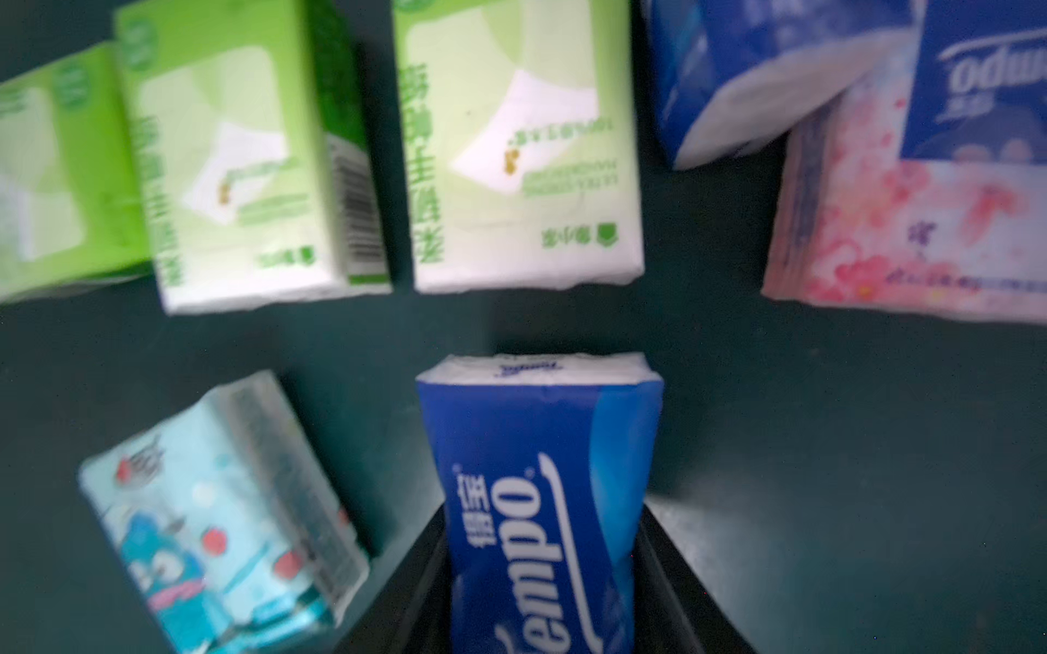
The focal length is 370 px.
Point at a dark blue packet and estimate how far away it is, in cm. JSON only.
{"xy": [538, 453], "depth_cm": 6.8}
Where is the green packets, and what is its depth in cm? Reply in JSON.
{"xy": [516, 153], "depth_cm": 8.0}
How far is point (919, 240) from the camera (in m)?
0.068
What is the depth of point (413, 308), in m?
0.122
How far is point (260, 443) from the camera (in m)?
0.111
